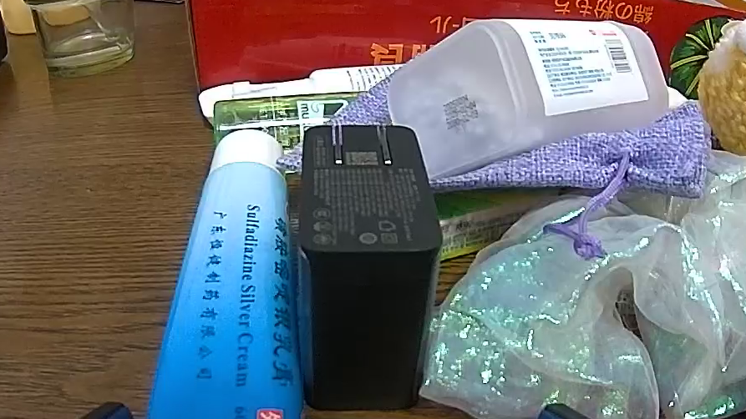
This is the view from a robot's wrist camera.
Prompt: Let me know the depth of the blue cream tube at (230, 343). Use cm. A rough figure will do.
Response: Roughly 16 cm.

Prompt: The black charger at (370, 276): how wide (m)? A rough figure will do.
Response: The black charger at (370, 276): about 0.03 m.

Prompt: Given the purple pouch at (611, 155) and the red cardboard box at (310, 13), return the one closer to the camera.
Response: That would be the purple pouch.

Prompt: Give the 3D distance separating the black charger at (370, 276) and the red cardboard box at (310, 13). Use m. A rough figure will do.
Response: They're about 0.19 m apart.

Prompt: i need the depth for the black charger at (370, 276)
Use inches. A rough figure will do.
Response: I'd say 5 in.

